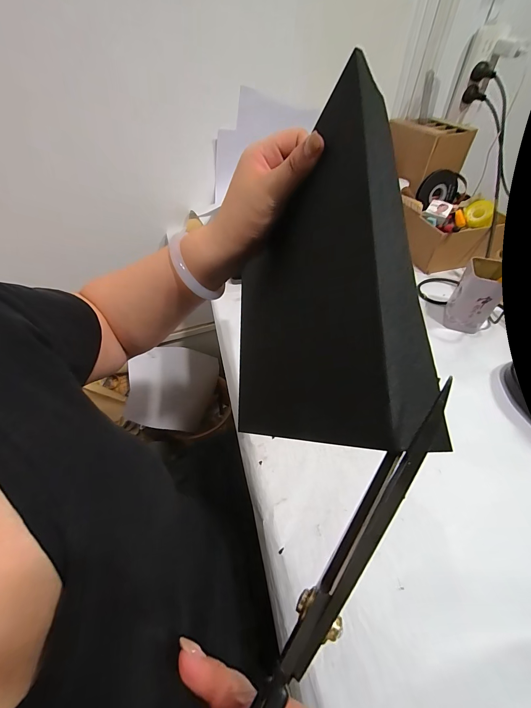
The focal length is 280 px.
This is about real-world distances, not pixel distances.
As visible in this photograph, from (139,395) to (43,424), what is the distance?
62.6cm

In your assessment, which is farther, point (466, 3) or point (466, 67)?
point (466, 67)

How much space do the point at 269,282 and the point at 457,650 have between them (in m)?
0.415

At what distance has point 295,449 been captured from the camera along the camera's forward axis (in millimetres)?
418

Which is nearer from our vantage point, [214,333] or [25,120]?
[25,120]

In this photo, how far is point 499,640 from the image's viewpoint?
27.5 cm

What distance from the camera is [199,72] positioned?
0.515 metres

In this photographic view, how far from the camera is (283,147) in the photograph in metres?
0.260

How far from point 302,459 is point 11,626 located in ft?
1.051

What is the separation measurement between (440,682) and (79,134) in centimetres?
87.8

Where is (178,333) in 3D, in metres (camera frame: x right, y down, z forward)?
(-0.329, -0.077, 1.074)

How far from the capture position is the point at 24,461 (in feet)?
0.583

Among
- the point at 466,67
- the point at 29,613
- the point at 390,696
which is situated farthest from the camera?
the point at 466,67

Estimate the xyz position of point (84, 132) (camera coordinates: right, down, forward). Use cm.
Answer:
(-31.8, -38.9, 50.0)

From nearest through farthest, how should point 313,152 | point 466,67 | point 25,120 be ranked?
point 313,152
point 25,120
point 466,67

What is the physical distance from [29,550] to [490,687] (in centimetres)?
39.8

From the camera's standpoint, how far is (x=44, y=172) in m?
0.576

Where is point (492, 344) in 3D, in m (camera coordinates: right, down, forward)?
(0.415, -0.017, 0.521)

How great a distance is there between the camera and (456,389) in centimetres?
47.8

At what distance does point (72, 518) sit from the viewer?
187 mm

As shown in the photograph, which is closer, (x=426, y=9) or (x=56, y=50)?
(x=56, y=50)

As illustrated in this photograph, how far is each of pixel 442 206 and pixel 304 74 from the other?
0.410 m

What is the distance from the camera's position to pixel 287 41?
472 millimetres
